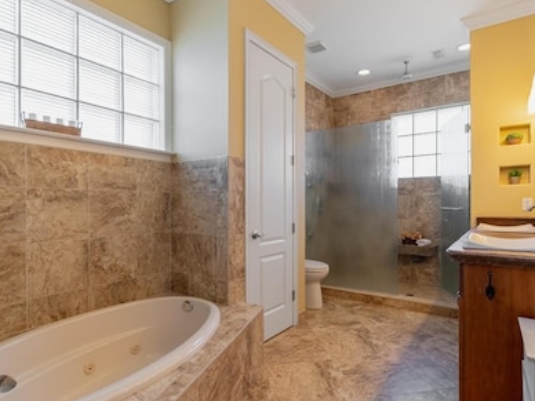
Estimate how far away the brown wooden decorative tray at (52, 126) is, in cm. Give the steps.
Endpoints: (22, 119), (82, 129)
Physical size ≈ 34.7 cm
Apparent size = √((82 - 22)² + (129 - 119)²) = 61 px
Focal length ≈ 320 px
Distance = focal length × physical size / apparent size = 320 × 34.7 / 61 = 182.0 cm
